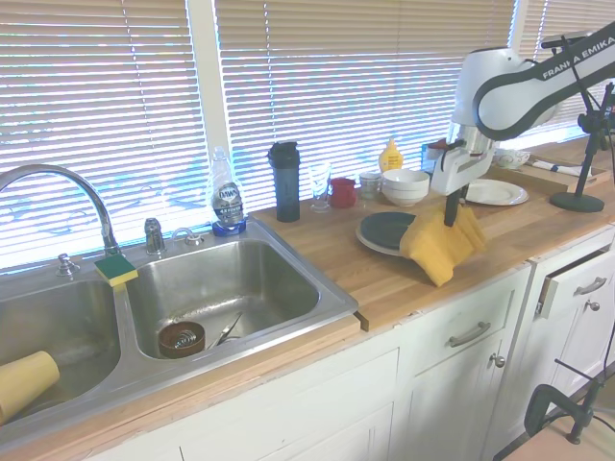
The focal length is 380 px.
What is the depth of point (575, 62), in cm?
51.4
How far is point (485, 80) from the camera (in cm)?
66.7
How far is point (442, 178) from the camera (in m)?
0.721
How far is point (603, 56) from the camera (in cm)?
49.5
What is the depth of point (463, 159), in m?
0.732
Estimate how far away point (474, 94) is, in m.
0.683
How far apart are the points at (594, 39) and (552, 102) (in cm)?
8.5
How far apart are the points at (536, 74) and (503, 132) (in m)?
0.089
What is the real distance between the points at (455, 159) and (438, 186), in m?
0.058
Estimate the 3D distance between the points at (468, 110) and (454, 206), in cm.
20.3
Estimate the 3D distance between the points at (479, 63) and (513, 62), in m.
0.053
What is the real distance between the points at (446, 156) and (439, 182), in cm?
5.2
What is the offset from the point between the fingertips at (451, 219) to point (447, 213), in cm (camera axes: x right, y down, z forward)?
-1.2, -1.2, -1.0
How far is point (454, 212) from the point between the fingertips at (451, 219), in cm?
2.8
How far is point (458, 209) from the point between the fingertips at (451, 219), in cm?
2.9
